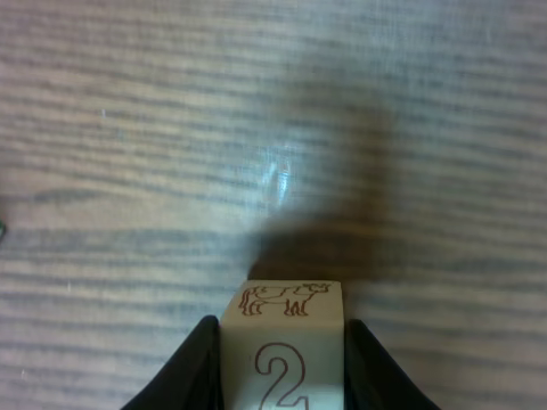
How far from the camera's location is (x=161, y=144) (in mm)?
115

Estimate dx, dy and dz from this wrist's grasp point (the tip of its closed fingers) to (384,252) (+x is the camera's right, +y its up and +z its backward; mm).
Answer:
(28, 20, -14)

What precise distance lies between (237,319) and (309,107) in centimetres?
6.0

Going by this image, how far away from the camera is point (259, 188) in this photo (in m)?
0.112

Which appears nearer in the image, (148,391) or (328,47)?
(148,391)

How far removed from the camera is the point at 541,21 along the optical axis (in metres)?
0.091

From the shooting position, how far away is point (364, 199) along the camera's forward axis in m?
0.107

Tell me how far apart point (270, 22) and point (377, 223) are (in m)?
0.065

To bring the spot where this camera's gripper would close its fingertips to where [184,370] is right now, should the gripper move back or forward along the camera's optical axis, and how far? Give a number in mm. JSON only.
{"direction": "back", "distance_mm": 26}

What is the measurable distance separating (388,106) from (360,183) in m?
0.023

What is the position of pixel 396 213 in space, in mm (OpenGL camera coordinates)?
(36, -2, -106)

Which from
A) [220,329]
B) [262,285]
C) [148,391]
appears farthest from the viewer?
[262,285]

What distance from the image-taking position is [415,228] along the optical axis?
0.348 feet

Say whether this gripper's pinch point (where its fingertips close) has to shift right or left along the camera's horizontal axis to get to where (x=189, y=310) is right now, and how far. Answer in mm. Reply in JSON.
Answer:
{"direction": "left", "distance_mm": 33}

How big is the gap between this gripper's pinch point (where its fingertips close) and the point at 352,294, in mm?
28

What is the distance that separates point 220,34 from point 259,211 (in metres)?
0.052

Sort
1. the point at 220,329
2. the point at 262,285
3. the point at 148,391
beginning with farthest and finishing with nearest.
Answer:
the point at 262,285 > the point at 220,329 > the point at 148,391

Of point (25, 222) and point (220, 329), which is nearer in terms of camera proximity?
point (220, 329)

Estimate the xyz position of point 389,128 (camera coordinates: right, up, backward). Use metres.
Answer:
(0.033, 0.022, -0.102)

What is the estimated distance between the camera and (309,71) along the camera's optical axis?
103 mm

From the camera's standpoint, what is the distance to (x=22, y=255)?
131mm

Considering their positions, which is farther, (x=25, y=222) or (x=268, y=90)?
(x=25, y=222)

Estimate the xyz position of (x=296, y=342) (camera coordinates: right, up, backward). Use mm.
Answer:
(5, -31, -84)

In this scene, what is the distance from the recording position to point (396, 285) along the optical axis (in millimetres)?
110

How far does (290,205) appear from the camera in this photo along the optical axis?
111 mm

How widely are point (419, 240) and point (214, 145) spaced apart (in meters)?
0.067
